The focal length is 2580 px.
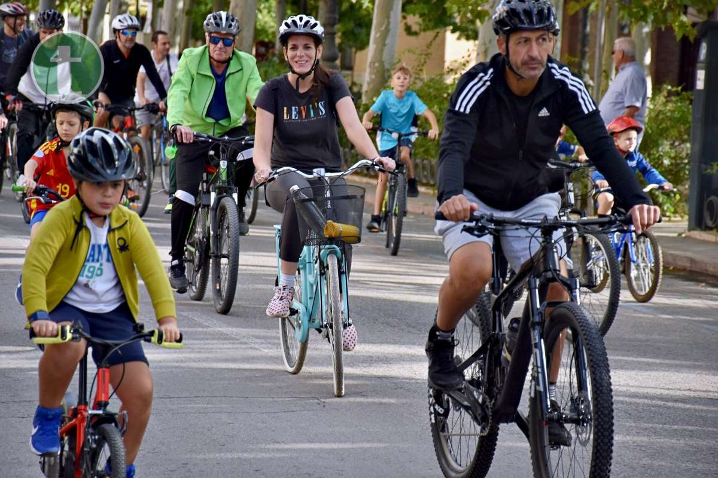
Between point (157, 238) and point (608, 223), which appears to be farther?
point (157, 238)

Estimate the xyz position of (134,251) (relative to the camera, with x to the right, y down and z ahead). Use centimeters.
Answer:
(-79, 5, 908)

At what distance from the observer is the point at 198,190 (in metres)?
19.2

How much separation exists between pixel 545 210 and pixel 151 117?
26.7 metres

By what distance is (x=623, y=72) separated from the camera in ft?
89.2

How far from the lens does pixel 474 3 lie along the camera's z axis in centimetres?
3634

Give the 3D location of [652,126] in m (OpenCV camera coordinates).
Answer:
(4.01, -1.54, 35.25)

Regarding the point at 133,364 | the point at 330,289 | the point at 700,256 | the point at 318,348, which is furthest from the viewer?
the point at 700,256

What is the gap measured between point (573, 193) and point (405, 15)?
56.2 meters

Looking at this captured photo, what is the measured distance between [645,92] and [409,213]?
8.60m

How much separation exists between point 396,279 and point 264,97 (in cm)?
743

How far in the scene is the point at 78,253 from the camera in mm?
8953

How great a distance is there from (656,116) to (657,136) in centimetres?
205

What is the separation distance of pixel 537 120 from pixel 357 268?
1384cm

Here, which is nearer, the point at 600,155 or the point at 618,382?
the point at 600,155

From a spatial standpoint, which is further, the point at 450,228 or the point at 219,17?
the point at 219,17

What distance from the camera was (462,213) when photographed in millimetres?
9102

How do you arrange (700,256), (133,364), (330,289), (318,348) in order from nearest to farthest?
(133,364)
(330,289)
(318,348)
(700,256)

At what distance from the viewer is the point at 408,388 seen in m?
14.3

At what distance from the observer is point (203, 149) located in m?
18.9

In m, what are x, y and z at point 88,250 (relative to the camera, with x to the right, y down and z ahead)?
(-0.94, 0.04, 9.01)

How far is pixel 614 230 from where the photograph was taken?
9.25 m

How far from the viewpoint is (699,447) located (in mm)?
12023
